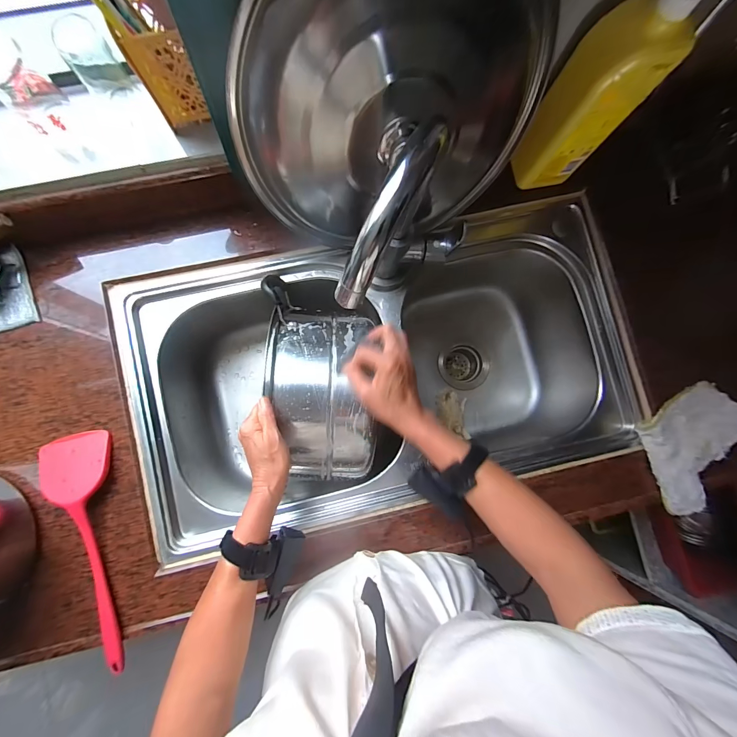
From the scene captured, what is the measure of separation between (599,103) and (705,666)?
0.53 meters

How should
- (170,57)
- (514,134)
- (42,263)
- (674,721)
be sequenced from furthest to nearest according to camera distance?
(42,263) → (514,134) → (170,57) → (674,721)

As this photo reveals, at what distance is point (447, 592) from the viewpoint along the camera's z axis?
1.236 feet

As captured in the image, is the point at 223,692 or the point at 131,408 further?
the point at 131,408

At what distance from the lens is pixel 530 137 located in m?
0.53

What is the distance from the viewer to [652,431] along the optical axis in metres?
0.54

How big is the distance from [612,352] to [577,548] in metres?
0.39

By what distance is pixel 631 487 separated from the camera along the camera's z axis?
1.730 ft

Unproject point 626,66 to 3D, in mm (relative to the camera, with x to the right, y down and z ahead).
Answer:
(271, -316, 394)

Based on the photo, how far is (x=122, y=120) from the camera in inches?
19.88

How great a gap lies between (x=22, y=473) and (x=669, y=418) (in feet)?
3.18

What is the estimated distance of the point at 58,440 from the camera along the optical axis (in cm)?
47.4

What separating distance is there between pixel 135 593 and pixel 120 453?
19.6 cm

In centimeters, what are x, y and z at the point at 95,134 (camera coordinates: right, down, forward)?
(-37.3, -31.7, 47.5)

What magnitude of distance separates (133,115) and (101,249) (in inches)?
7.95

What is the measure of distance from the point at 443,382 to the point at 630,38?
0.52 meters

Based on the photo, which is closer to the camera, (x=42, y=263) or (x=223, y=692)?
(x=223, y=692)

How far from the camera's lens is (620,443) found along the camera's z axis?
57.2 cm

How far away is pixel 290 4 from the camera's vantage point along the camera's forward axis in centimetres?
30.9

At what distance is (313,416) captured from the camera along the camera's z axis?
0.45m

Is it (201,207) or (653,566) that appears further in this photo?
(653,566)

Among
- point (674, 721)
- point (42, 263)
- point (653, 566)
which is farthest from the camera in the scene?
point (653, 566)

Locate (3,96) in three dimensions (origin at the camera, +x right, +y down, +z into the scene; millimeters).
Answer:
(-415, -307, 393)
